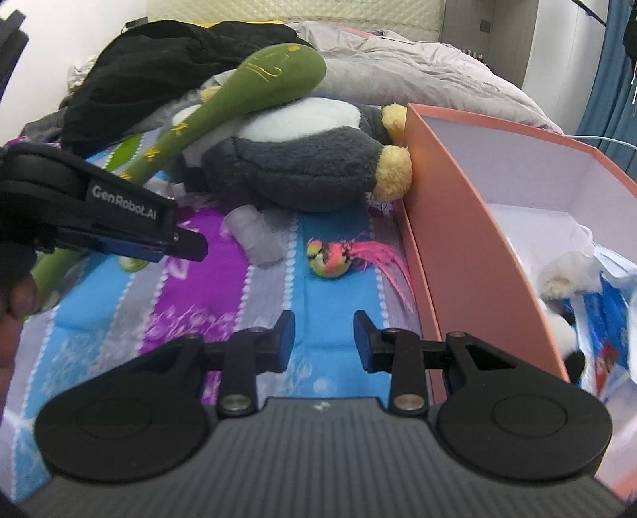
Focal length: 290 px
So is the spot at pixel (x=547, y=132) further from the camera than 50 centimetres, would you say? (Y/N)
N.
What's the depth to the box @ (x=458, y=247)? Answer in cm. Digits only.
16
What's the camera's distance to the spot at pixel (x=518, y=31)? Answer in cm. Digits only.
115
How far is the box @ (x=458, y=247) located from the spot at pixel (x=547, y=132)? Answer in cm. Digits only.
27
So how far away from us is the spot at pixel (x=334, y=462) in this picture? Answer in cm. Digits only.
4
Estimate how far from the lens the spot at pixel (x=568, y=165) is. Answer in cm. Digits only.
29
